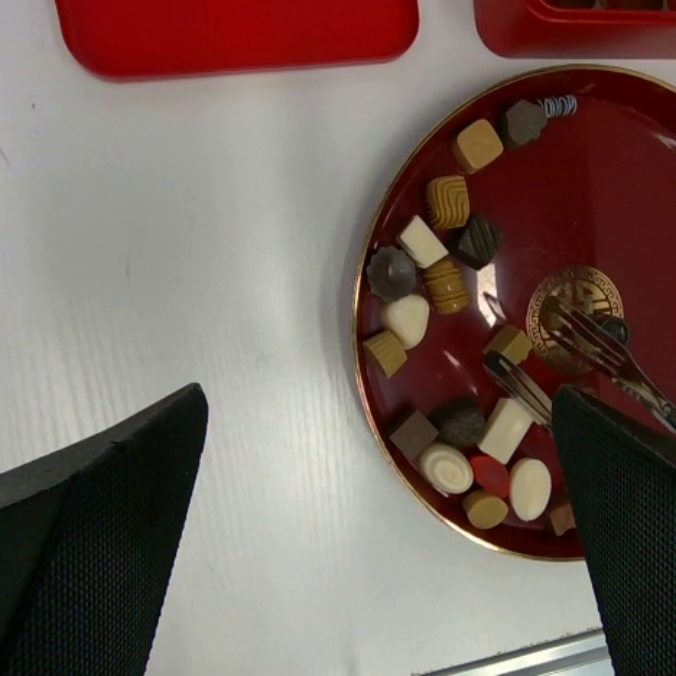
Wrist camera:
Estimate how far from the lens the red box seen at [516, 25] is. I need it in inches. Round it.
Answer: 12 in
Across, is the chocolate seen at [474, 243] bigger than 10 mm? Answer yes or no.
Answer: yes
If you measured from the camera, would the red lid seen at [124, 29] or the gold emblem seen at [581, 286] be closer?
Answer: the red lid
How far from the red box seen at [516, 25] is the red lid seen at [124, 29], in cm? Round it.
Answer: 21 cm
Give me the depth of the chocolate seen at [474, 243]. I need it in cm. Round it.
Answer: 33 cm
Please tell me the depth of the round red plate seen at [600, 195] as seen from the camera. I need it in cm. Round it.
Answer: 36 cm
